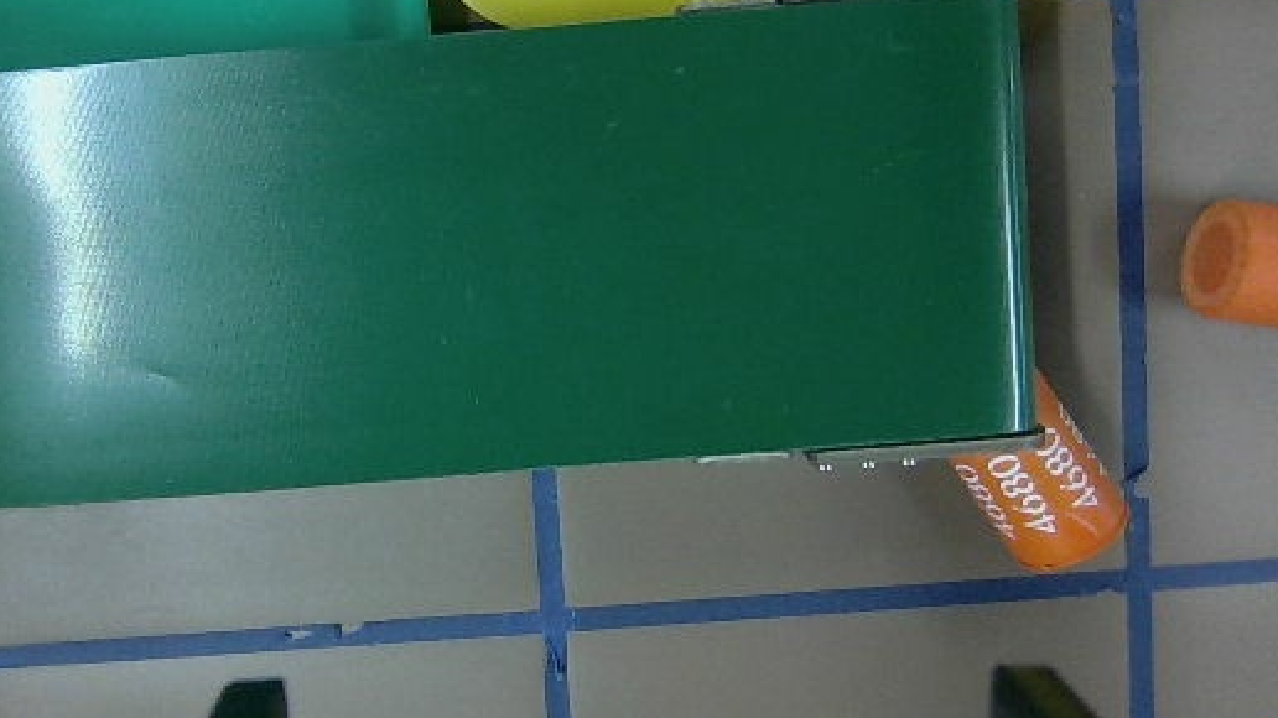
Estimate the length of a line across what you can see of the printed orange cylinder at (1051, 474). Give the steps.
Physical size ~ 4.5 cm
Edges: (986, 519), (1091, 448)
Apparent size = sqrt((1091 - 986)**2 + (519 - 448)**2) = 127 px
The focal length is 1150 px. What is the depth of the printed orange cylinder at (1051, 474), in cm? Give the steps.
Depth = focal length * physical size / apparent size = 1150 * 4.5 / 127 = 40.7 cm
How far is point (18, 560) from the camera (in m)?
0.475
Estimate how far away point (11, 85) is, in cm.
38.6
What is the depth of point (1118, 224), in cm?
45.2
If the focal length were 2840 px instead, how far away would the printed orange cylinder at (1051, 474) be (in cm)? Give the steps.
Depth = focal length * physical size / apparent size = 2840 * 4.5 / 127 = 100.6 cm
